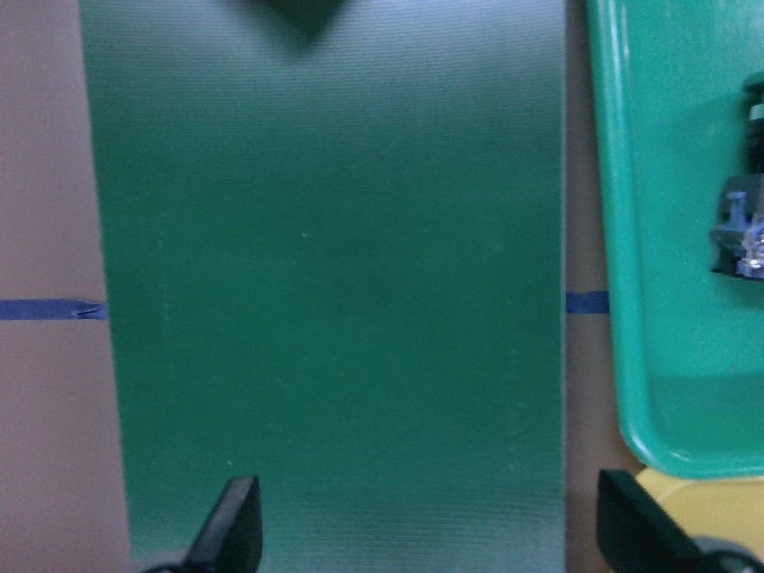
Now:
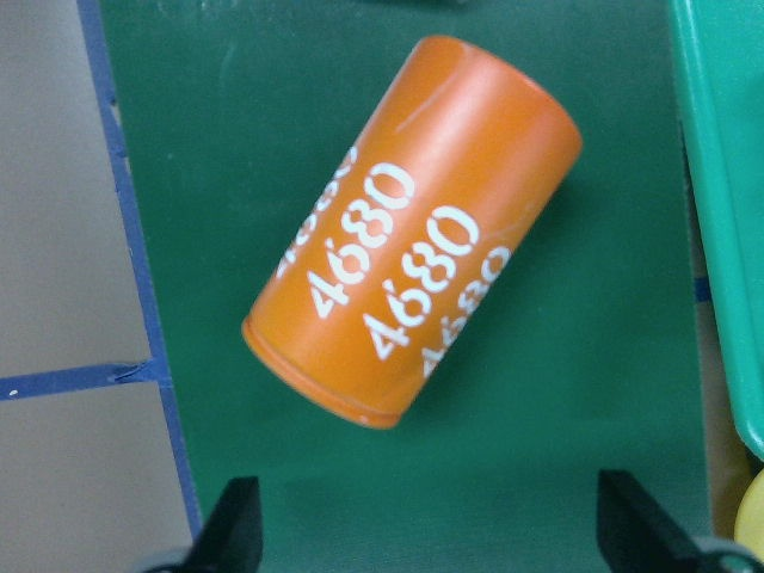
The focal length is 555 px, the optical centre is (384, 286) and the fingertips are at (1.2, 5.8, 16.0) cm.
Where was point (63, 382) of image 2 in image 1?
[33, 311]
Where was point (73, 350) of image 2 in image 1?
[44, 283]
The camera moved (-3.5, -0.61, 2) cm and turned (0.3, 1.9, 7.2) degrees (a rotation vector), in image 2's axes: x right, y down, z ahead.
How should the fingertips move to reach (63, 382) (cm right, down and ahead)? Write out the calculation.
Same point in image 1: (33, 311)
Lens distortion: small
With the camera's turn undone = (33, 311) rotated by (-0.3, -1.9, -7.2) degrees = (13, 360)
Disparity in x = 13 - 63 = -50 px
Pixels from centre = 13 - 384 = -371 px
Depth = (focal length · move right - pixels from centre · move ahead) / disparity = (555 · (-3.5) - (-371) · 2) / (-50) = (-1942.5 - (-742)) / (-50) = -1200.5 / (-50) = 24.0 cm
Right of the camera = (x - centre x) · depth / focal length = (63 - 384) · 24.0 / 555 = -13.9 cm
Down from the camera = (y - centre y) · depth / focal length = (382 - 286) · 24.0 / 555 = 4.2 cm
From the fingertips = (right, down, depth) - fingertips = (-13.9, 4.2, 24.0) - (1.2, 5.8, 16.0) = (-15.1, -1.6, 8.0) cm
Would the fingertips close on that exact spot? no
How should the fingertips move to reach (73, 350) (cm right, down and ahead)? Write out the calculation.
Same point in image 1: (44, 283)
Lens distortion: small
With the camera's turn undone = (44, 283) rotated by (-0.3, -1.9, -7.2) degrees = (21, 331)
Disparity in x = 21 - 73 = -52 px
Pixels from centre = 21 - 384 = -363 px
Depth = (focal length · move right - pixels from centre · move ahead) / disparity = (555 · (-3.5) - (-363) · 2) / (-52) = (-1942.5 - (-726)) / (-52) = -1216.5 / (-52) = 23.4 cm
Right of the camera = (x - centre x) · depth / focal length = (73 - 384) · 23.4 / 555 = -13.1 cm
Down from the camera = (y - centre y) · depth / focal length = (350 - 286) · 23.4 / 555 = 2.7 cm
From the fingertips = (right, down, depth) - fingertips = (-13.1, 2.7, 23.4) - (1.2, 5.8, 16.0) = (-14.3, -3.1, 7.4) cm
Would the fingertips close on that exact spot? no
